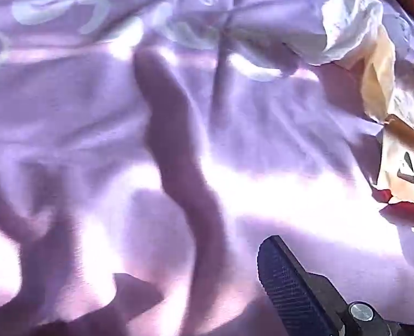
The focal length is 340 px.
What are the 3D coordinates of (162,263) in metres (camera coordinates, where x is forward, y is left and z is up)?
(0.138, 0.018, -0.041)

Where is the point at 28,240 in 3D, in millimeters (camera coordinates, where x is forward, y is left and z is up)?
(123, 72, -32)

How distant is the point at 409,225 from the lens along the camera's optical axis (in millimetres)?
211

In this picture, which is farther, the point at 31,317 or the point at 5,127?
the point at 5,127

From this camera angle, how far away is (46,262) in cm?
12.0

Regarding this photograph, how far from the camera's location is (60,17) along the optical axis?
234mm

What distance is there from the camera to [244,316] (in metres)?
0.134

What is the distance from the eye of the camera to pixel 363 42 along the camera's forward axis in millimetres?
268

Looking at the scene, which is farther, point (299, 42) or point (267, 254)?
point (299, 42)

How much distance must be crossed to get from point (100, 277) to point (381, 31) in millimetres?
308

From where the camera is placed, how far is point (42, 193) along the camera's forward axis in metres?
0.134

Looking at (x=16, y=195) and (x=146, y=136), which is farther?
(x=146, y=136)

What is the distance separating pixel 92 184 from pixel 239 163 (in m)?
0.086

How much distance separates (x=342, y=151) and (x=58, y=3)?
0.842 feet

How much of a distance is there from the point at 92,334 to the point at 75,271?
2.6 centimetres

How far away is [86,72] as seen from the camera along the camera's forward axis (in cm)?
20.4

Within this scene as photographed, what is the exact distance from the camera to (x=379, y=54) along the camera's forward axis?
266mm

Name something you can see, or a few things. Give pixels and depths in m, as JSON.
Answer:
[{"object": "bench", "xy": [71, 137], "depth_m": 0.173}]
